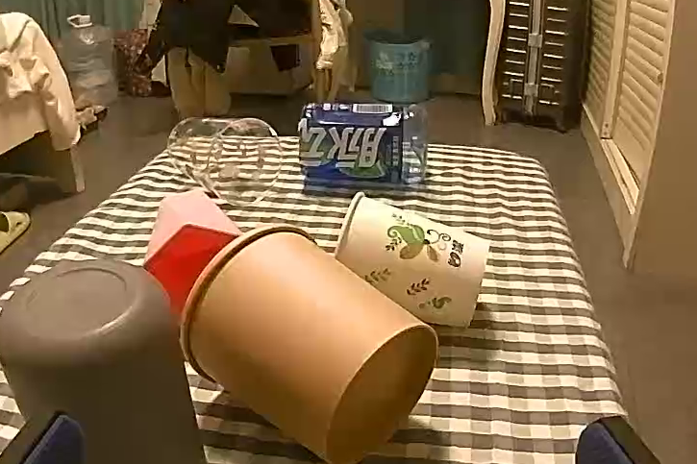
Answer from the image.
### A rangefinder aimed at the blue packet at [362, 158] accidentally measured the brown paper cup at [312, 345] instead. Is the resulting reading for the blue packet at [362, 158] too high or too low?
too low

### Were both items moved onto the same ray from the camera without changing their distances, which would be the occluder, the blue packet at [362, 158] or the brown paper cup at [312, 345]?
the brown paper cup

